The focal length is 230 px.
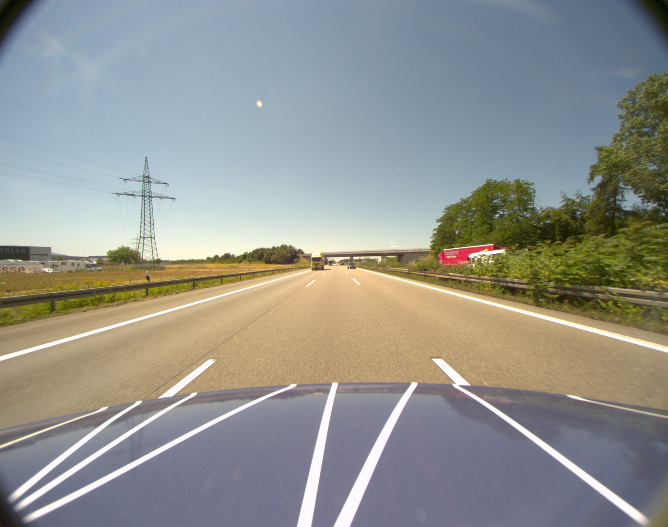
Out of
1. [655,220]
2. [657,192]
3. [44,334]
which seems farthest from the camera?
[655,220]

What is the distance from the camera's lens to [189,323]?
6.90 meters

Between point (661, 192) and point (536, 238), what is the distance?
15.6 metres

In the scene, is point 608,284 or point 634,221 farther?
point 634,221

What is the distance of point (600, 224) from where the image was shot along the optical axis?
36607 millimetres

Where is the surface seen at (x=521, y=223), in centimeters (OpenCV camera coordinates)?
(3361, -767, 4232)

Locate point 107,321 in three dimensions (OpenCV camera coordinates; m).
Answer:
(-7.27, 1.76, 7.49)

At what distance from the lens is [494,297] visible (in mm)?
9246

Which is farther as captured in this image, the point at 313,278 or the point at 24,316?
the point at 313,278

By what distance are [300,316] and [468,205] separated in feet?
203

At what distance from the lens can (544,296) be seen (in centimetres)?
760

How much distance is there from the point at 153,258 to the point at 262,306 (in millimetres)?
87566

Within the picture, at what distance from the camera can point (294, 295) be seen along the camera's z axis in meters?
12.1

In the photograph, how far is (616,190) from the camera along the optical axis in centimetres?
3456

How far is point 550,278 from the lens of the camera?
7100mm

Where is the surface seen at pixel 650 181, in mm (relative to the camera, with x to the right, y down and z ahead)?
(43261, -11613, 32238)

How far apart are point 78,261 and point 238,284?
184ft

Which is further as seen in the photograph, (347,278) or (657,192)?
(657,192)

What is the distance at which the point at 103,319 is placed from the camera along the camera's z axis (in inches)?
307

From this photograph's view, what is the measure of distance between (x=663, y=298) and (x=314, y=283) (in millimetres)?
15967

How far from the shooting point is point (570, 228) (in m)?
41.3

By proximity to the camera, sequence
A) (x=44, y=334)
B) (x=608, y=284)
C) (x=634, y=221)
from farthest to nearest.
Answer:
(x=634, y=221) → (x=44, y=334) → (x=608, y=284)

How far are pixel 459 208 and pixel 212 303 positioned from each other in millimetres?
65815
